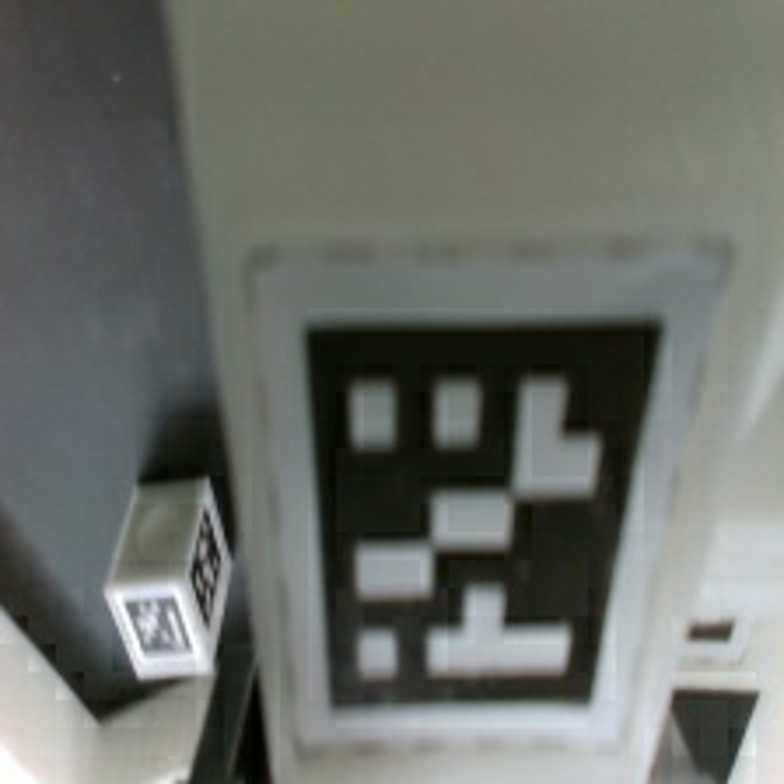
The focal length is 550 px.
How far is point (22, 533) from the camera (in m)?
0.24
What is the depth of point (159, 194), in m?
0.17
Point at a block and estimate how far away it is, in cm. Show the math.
Pixel: (166, 582)
Opposite edges: (106, 579), (229, 579)
Apparent size = 229 - 106 = 123 px
Physical size ≈ 4.5 cm
Depth = focal length · physical size / apparent size = 550 · 4.5 / 123 = 20.1 cm
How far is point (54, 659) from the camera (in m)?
0.27
